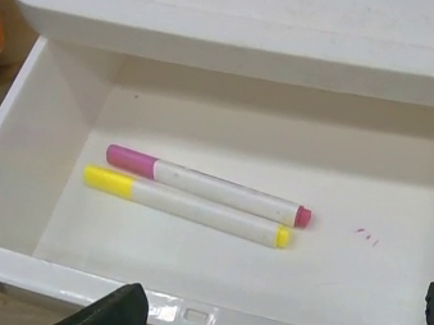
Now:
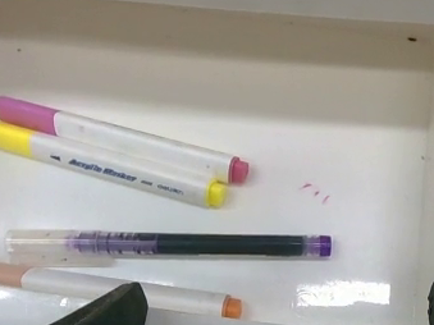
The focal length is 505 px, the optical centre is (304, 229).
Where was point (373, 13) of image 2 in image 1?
[431, 101]
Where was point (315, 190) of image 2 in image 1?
[367, 234]
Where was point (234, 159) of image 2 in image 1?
[300, 207]
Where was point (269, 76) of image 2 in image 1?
[336, 136]
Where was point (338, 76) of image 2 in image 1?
[393, 141]
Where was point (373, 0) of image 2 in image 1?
[432, 92]
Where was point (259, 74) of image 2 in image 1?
[327, 134]
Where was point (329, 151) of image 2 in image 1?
[381, 203]
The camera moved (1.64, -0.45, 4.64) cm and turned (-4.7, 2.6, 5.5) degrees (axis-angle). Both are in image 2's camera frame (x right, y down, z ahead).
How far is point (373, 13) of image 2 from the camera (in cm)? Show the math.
In image 1: (431, 101)
Lens distortion: small
Without the rotation = (431, 101) rotated by (4.7, -2.6, -5.5) degrees = (395, 47)
Disparity in y = 47 - 13 = 34 px
Pixels from centre = 47 - 229 = -182 px
Depth = (focal length * move down - pixels from centre * move ahead) / disparity = (505 * (-0.45) - (-182) * 4.64) / 34 = (-227.25 - (-844.48)) / 34 = 617.23 / 34 = 18.2 cm
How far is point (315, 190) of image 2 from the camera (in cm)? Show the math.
In image 1: (367, 234)
Lens distortion: small
Without the rotation = (367, 234) rotated by (4.7, -2.6, -5.5) degrees = (342, 188)
Disparity in x = 342 - 315 = 27 px
Pixels from centre = 342 - 304 = 38 px
Depth = (focal length * move right - pixels from centre * move ahead) / disparity = (505 * 1.64 - 38 * 4.64) / 27 = (828.2 - 176.32) / 27 = 651.88 / 27 = 24.1 cm
